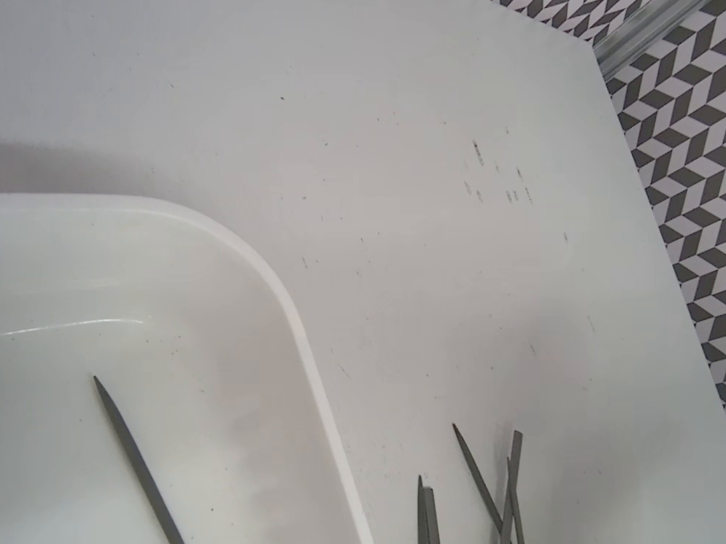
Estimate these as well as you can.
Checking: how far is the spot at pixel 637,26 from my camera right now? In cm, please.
~72.1 cm
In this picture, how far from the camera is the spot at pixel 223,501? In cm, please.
~20.2 cm
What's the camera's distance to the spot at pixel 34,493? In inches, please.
~6.3 in
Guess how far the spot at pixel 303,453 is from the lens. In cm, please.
~18.6 cm
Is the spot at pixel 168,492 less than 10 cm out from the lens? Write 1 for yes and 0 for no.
0
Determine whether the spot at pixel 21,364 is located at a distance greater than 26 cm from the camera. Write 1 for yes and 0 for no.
0
